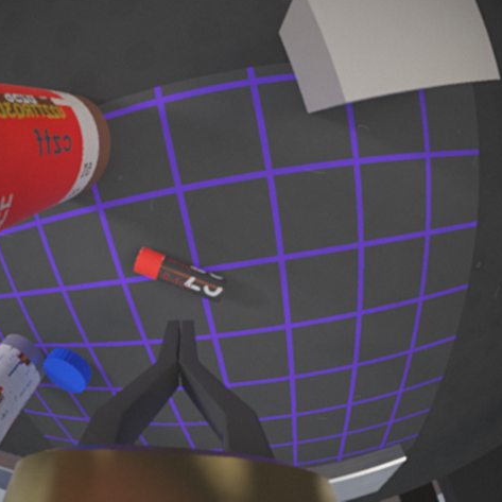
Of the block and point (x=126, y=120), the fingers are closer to point (x=126, y=120).
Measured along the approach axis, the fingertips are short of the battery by 3 cm.
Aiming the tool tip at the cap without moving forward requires 9 cm to the left and 7 cm down.
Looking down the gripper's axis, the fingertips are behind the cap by 4 cm.
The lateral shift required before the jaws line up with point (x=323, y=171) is 7 cm to the right.
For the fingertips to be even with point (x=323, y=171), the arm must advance 4 cm.
